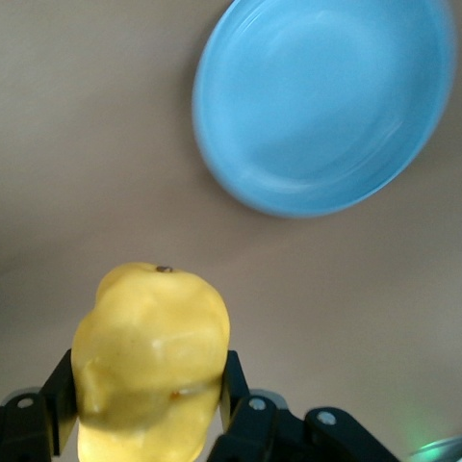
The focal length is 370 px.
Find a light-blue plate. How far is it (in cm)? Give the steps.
Location: (320, 95)
Endpoints: (192, 108), (444, 108)
Size in pixels = 444 - 192 = 252 px
Real size ≈ 20.4 cm
Depth = focal length · real size / size in pixels = 370 · 20.4 / 252 = 30.0 cm
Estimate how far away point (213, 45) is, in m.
0.282
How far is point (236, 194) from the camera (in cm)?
35.2
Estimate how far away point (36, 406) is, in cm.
11.2
